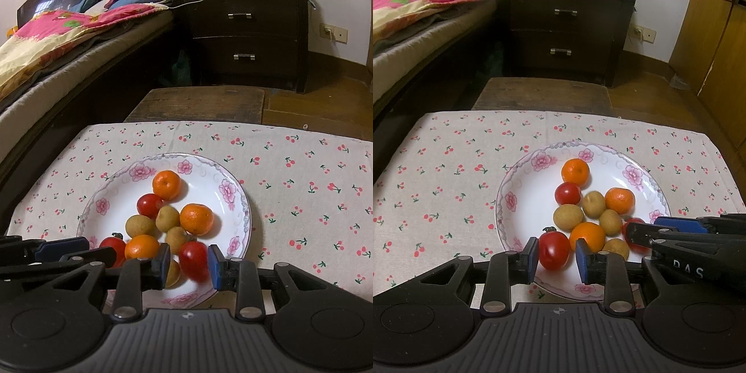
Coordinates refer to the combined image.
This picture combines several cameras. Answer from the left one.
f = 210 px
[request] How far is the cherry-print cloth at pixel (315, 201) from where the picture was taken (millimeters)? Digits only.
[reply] 215
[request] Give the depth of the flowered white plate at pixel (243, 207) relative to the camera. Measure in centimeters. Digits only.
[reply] 19.7
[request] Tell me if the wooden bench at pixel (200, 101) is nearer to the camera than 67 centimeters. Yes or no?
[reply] Yes
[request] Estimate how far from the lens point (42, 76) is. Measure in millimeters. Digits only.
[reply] 336
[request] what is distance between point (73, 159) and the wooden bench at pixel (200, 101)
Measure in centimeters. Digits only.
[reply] 27.7
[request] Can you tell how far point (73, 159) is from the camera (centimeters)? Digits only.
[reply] 36.3
